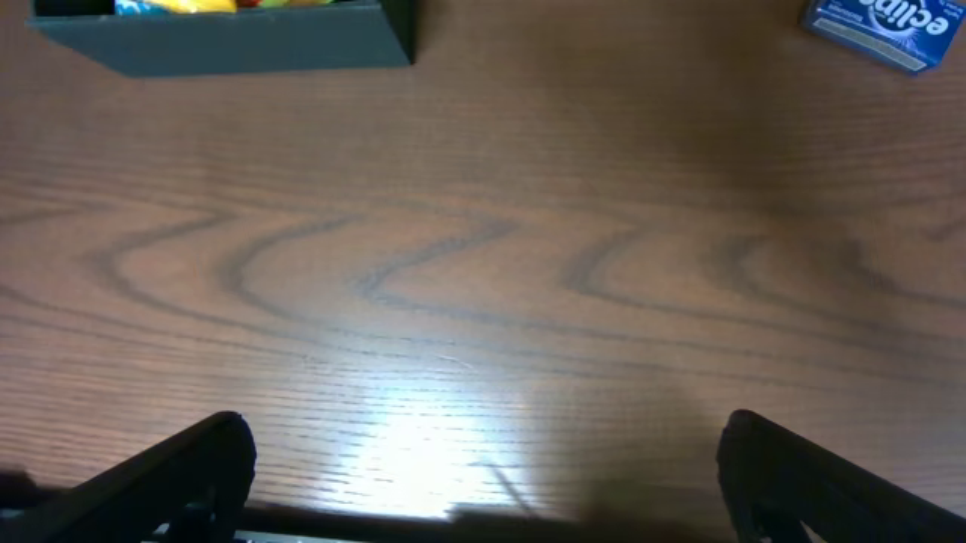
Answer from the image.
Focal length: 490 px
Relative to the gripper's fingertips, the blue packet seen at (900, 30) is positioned 244 mm right, 80 mm up and 246 mm forward.
